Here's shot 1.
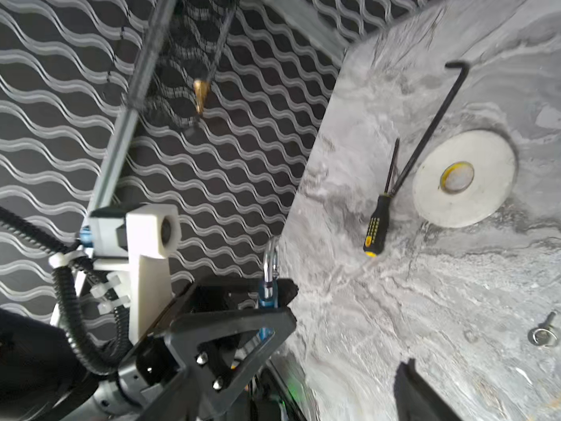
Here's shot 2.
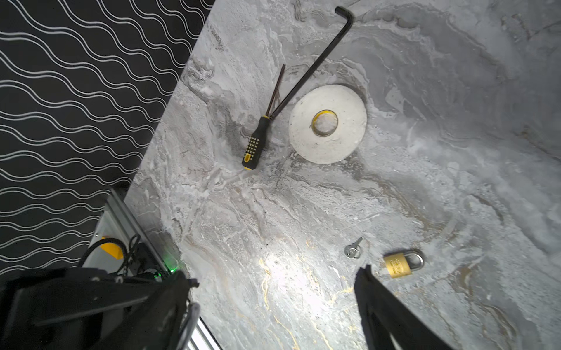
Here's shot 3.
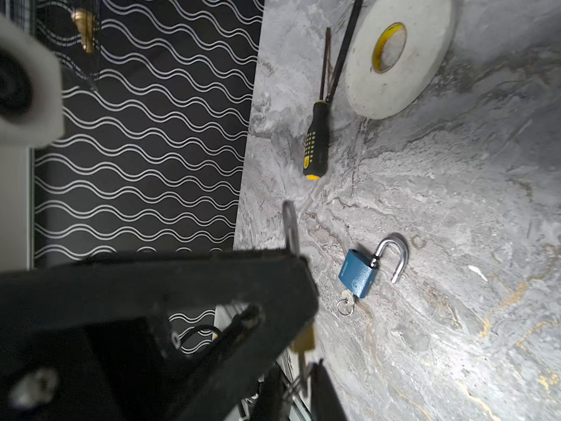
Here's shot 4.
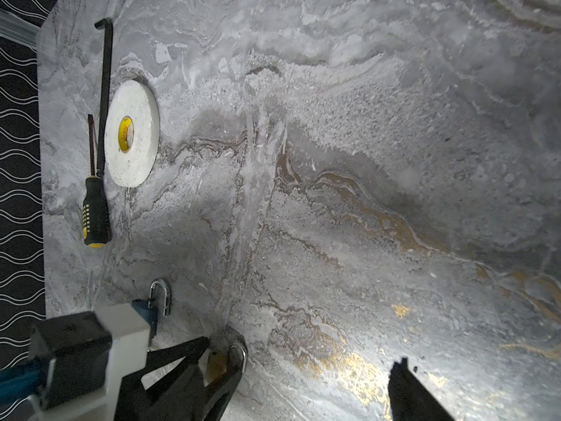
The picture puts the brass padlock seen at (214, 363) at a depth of 0.255 metres.
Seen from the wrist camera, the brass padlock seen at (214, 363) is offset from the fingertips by 0.077 metres to the left.
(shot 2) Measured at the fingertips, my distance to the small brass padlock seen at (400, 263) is 0.228 metres.
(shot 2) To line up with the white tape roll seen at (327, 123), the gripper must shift right.
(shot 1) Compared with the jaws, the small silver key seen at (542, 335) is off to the right.
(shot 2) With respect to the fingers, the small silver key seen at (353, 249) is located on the right.
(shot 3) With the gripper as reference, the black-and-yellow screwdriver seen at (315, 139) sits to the right.
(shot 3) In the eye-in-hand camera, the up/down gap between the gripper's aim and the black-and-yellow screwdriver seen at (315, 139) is 0.033 metres up.
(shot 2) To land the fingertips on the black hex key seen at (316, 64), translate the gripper 0.081 metres to the right, 0.088 metres up and 0.306 metres forward.
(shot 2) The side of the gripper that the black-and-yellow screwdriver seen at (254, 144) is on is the left.
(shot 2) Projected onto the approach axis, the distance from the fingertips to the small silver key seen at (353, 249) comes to 0.135 metres.
